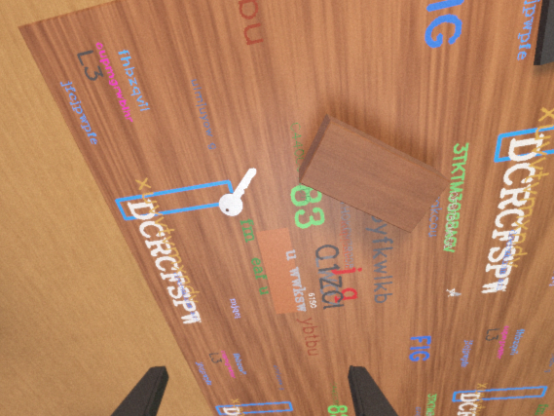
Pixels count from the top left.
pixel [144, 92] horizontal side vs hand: left
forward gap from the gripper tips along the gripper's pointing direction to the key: 19.9 cm
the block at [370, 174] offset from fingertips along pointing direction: 16.1 cm
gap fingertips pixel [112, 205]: 26.3 cm
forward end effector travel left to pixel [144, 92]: 20.6 cm
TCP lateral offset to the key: left: 3.4 cm
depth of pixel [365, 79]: 24.5 cm
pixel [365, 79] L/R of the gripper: right
